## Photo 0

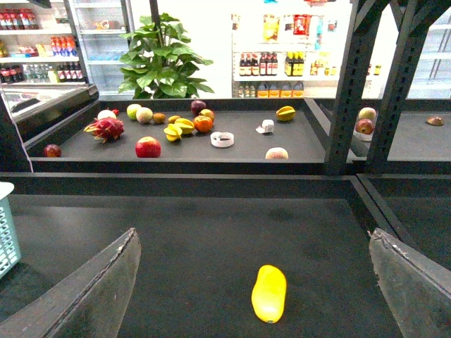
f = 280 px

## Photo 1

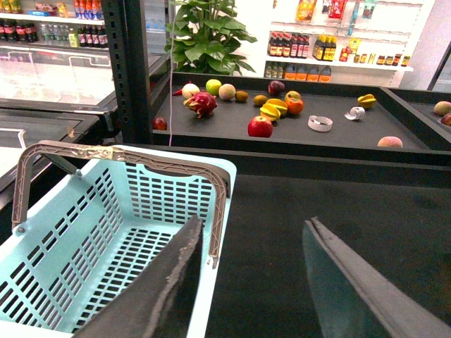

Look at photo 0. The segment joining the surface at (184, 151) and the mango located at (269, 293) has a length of 28.3 inches.
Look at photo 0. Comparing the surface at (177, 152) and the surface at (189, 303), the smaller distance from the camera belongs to the surface at (189, 303).
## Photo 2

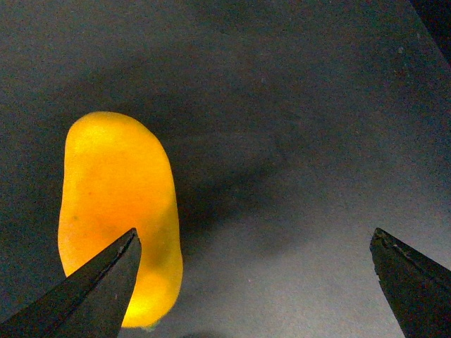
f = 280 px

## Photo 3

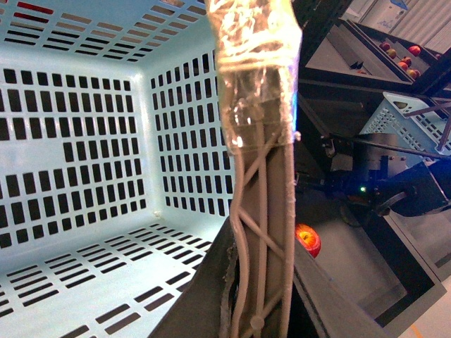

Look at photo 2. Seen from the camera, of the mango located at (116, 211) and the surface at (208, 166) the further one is the surface at (208, 166).
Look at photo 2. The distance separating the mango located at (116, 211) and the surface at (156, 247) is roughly 1.0 inches.
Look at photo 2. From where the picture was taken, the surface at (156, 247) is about 5.3 inches away.
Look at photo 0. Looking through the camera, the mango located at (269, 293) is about 20.0 inches away.
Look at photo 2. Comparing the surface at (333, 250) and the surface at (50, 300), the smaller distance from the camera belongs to the surface at (50, 300).
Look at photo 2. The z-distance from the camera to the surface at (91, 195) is 5.2 inches.
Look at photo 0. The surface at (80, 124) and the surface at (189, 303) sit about 43.7 inches from each other.
